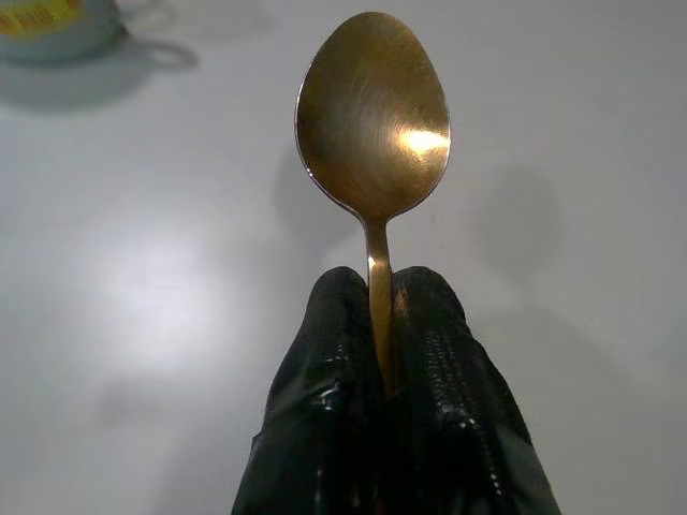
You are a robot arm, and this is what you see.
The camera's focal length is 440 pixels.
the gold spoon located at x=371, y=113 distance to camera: 120 mm
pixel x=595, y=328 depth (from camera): 180 mm
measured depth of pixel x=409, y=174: 121 mm
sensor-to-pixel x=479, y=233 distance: 203 mm
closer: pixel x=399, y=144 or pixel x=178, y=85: pixel x=399, y=144
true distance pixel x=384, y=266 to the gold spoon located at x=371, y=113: 45 mm
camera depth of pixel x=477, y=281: 187 mm
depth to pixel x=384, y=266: 105 mm
